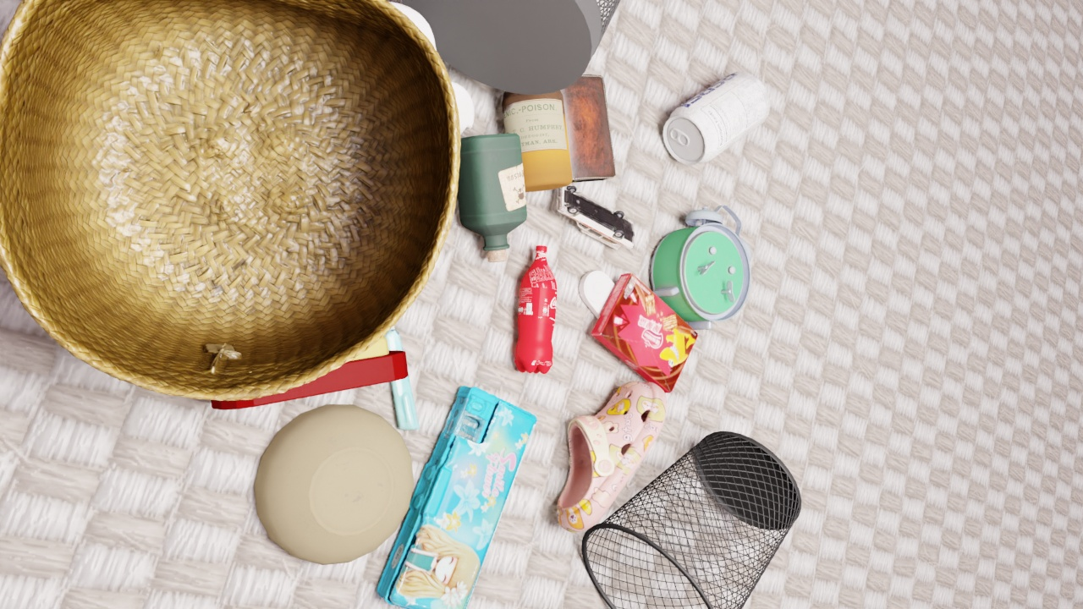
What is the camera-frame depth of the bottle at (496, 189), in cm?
81.7
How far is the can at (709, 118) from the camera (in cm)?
99.3
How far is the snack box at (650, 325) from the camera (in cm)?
93.7
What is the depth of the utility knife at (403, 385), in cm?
78.3
